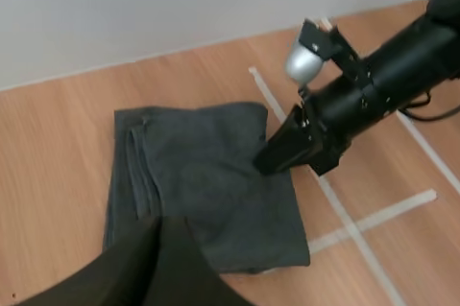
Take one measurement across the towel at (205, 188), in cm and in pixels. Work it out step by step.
Physical size ≈ 19.2 cm
Edge pixels: (109, 188), (292, 188)
Size in the image = 292 - 109 = 183 px
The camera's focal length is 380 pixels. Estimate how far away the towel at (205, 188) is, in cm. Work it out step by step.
Depth = focal length · physical size / size in the image = 380 · 19.2 / 183 = 39.9 cm
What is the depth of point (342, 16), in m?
0.600
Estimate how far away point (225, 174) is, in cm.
40.9
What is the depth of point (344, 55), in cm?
31.7
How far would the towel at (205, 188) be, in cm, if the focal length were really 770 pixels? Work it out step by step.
Depth = focal length · physical size / size in the image = 770 · 19.2 / 183 = 80.8 cm
